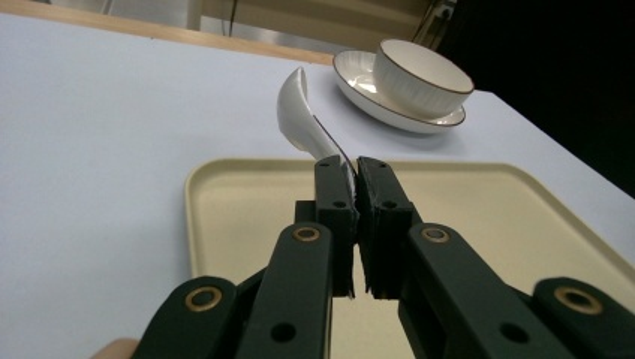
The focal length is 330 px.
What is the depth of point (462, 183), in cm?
33.5
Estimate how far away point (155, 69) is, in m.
0.320
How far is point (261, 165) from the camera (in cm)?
24.5
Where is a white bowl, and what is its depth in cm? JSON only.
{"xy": [424, 83], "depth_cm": 32.6}
